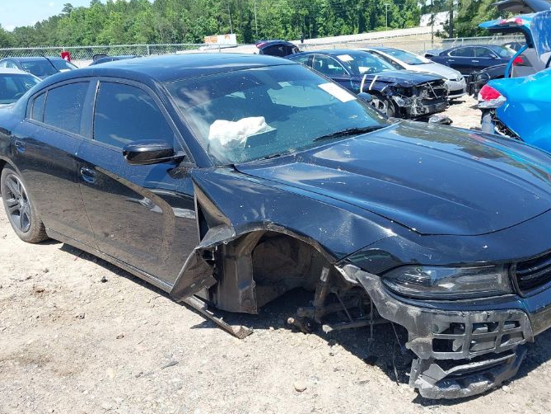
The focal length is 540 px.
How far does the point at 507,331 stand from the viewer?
95.3 inches

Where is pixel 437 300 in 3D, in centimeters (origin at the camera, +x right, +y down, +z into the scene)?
(72, 42, 239)

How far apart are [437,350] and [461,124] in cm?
857

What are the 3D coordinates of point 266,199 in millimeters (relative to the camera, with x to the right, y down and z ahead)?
(-47, -41, 2841)

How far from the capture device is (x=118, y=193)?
3737mm

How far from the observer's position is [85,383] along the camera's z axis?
3.16 meters

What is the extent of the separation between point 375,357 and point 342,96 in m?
2.04

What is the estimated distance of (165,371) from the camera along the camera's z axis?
321cm

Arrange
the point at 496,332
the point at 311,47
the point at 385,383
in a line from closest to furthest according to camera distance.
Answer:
the point at 496,332 < the point at 385,383 < the point at 311,47

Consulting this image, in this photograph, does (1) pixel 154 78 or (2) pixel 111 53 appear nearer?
(1) pixel 154 78

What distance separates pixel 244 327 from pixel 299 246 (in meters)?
0.69

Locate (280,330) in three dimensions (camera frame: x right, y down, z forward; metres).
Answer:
(0.03, 0.79, 3.47)

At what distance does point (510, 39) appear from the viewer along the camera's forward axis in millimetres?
30681

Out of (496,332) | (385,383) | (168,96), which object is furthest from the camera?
(168,96)

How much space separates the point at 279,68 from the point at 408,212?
2.01 m

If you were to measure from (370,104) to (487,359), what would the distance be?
2.45 metres

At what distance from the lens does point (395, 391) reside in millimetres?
2821

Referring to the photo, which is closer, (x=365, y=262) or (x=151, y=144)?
(x=365, y=262)

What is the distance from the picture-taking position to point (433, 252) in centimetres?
237

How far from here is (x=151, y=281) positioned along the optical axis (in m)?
3.76

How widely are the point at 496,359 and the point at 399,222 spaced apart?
2.64 ft

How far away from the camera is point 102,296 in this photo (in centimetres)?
426
